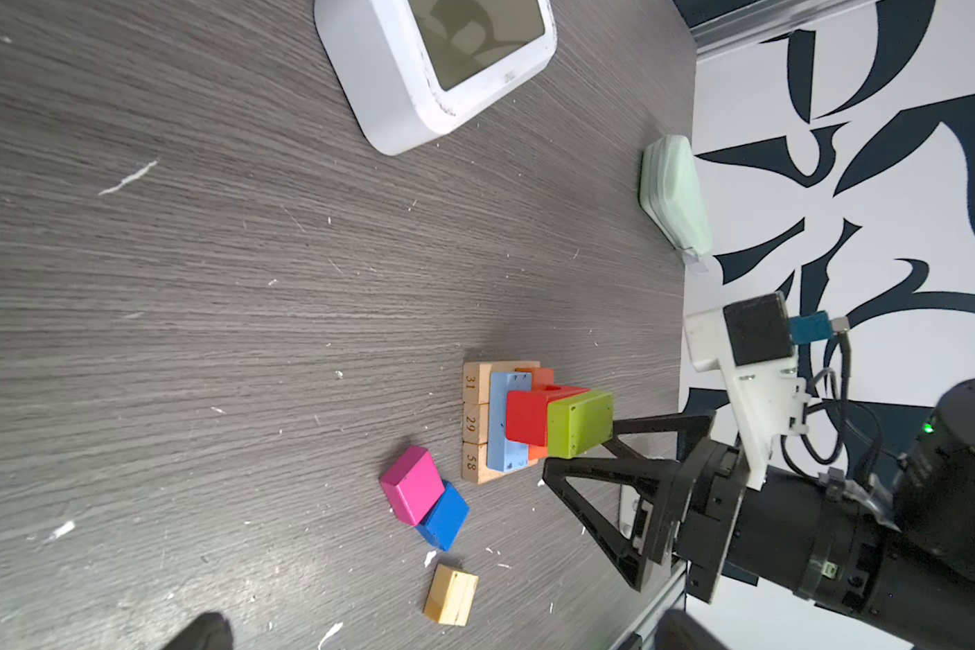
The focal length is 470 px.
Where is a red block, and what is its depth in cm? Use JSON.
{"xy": [524, 420], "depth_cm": 29.3}
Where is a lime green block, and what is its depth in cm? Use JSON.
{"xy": [580, 417], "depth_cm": 27.8}
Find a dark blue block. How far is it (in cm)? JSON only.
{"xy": [445, 518], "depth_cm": 28.1}
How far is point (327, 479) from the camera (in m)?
0.234
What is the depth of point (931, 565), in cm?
19.3
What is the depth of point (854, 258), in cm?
58.6
